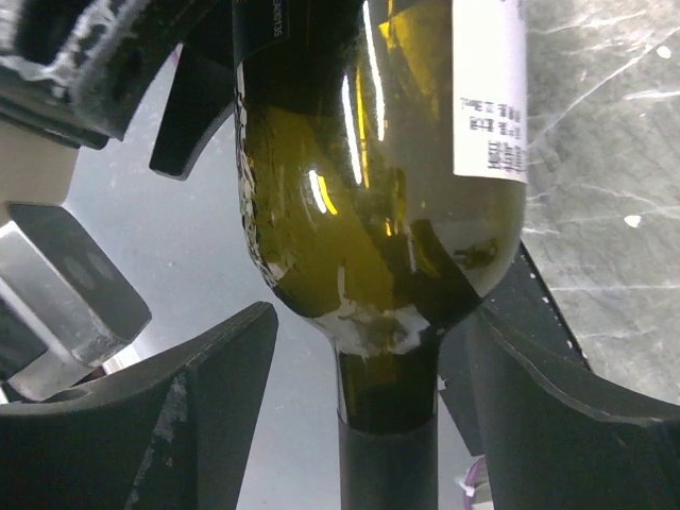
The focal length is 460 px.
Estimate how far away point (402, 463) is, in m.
0.120
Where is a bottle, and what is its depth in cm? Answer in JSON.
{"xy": [381, 116], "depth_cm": 9.2}
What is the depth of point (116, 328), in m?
0.113
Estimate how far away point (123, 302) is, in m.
0.127
